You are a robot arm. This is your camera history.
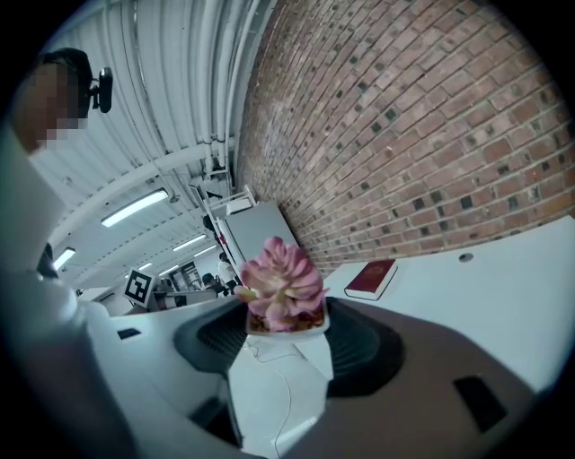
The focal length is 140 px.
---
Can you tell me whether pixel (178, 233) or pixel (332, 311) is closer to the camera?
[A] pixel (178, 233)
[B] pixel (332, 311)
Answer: B
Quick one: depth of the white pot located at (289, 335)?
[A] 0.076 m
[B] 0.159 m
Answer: A
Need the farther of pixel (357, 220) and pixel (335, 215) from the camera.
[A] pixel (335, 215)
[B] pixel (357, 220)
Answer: A
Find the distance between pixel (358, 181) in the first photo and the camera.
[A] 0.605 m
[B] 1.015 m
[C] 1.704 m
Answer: A
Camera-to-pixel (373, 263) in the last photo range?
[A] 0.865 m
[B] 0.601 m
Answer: B
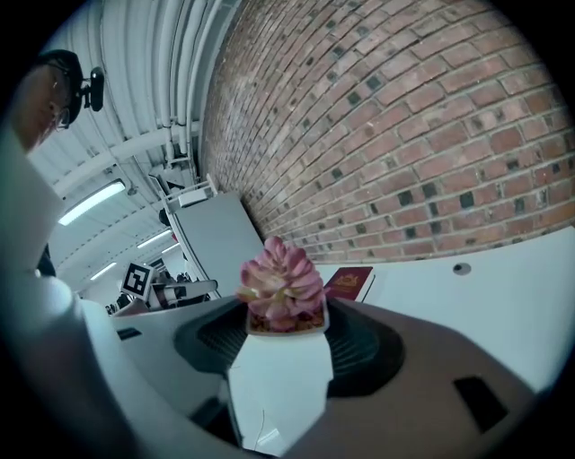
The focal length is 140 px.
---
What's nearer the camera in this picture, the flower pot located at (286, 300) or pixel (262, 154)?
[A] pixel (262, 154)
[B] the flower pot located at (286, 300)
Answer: B
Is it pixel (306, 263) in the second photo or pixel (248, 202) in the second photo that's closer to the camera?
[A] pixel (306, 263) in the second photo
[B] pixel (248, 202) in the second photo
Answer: A
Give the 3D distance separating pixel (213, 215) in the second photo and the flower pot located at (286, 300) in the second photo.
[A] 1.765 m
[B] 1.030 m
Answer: B
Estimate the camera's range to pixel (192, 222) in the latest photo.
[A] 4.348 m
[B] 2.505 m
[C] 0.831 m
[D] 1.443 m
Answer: C
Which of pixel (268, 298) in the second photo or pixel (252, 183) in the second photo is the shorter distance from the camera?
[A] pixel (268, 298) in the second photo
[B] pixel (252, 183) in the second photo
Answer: A
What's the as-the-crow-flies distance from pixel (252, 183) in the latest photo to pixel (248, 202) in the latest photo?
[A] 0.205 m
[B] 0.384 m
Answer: A
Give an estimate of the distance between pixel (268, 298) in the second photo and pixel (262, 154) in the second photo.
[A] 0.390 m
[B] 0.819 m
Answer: B
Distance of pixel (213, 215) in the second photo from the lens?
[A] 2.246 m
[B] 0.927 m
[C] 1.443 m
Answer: B
